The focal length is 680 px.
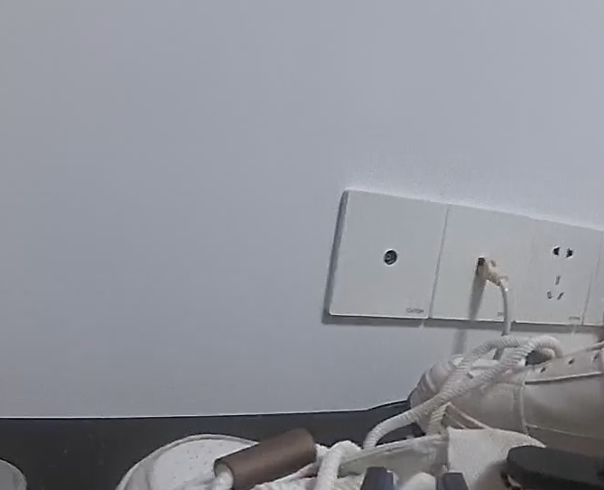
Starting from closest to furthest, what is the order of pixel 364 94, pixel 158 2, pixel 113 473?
pixel 113 473
pixel 158 2
pixel 364 94

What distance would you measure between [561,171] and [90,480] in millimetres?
469

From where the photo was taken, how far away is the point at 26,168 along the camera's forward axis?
40.9 cm

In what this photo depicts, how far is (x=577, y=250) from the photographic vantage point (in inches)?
23.67

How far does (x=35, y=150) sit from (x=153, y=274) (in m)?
0.118

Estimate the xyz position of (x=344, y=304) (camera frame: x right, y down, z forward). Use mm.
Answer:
(32, 45, 516)

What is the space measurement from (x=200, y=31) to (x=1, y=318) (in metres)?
0.229

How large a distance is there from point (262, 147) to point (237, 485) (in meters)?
0.297

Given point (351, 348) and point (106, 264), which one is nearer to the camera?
point (106, 264)

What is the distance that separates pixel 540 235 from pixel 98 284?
1.237 ft

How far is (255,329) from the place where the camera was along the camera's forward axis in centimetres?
49.4

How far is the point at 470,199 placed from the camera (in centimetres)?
54.9

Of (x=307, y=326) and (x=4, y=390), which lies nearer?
(x=4, y=390)

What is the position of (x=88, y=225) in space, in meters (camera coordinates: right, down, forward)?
(-0.142, -0.015, 0.431)

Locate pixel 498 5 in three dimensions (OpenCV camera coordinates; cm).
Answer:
(15.7, -20.4, 52.4)

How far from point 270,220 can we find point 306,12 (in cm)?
15.2

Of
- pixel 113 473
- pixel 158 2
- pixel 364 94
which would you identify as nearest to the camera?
pixel 113 473

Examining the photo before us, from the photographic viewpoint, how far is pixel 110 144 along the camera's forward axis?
1.406 ft

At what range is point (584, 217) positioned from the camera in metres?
0.603

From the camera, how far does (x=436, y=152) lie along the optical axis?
528mm

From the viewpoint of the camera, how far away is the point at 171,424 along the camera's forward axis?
447 millimetres

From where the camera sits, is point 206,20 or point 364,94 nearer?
point 206,20

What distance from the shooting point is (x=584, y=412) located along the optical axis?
0.355 meters
